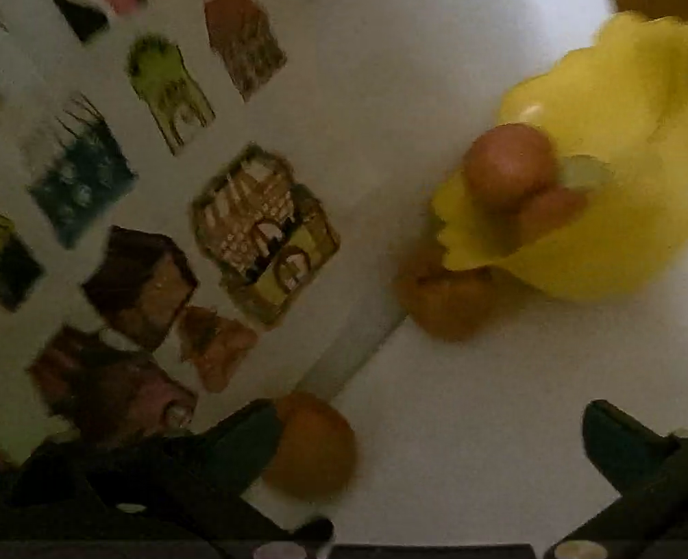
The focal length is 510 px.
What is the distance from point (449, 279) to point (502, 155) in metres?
0.090

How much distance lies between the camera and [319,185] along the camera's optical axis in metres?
0.323

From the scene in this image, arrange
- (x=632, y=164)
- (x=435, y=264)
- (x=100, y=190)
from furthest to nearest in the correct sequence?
(x=435, y=264) > (x=100, y=190) > (x=632, y=164)

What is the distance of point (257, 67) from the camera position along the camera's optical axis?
27.5 centimetres

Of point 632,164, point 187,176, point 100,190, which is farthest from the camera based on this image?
point 187,176

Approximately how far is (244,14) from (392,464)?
0.944 ft

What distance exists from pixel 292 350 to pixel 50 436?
17.4 cm

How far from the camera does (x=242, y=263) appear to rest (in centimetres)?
31.1

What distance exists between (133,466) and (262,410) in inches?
2.00

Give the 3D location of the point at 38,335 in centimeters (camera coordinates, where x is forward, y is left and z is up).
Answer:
(24.7, 17.2, -3.0)

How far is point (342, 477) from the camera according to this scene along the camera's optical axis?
308 mm

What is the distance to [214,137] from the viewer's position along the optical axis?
0.904ft

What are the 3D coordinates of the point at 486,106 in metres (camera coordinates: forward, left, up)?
(0.383, -0.111, 0.139)

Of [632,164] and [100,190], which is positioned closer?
[632,164]

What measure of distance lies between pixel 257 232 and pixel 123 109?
0.366 feet

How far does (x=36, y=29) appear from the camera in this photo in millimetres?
198

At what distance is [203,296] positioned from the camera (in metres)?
0.302

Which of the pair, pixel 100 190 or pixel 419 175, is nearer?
pixel 100 190

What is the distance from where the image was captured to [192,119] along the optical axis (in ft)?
0.868

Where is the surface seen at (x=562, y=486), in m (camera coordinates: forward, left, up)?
(0.252, -0.119, -0.118)

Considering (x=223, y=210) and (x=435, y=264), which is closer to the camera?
(x=223, y=210)

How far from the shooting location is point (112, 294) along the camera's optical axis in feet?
0.876

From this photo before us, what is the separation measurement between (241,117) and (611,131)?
0.260m
